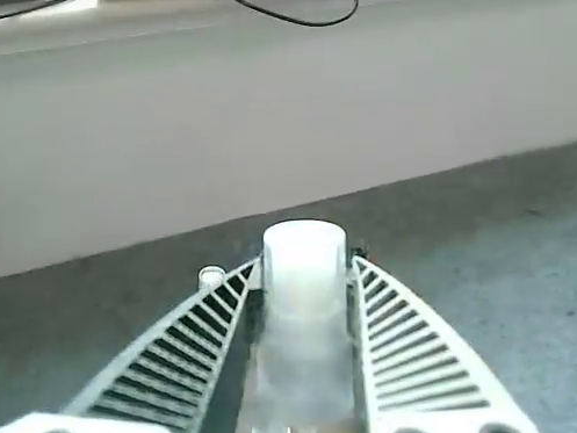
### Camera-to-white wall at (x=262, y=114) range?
50.2 cm

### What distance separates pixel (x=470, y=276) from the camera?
53.1 cm

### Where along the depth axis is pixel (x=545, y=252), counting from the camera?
55.5 cm

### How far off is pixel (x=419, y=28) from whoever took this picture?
49.5 cm

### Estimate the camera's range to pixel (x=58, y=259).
53.5 cm

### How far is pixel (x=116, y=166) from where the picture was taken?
48.4 cm

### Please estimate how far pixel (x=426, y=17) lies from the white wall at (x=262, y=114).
17.9 cm

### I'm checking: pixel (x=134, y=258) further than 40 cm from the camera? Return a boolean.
True

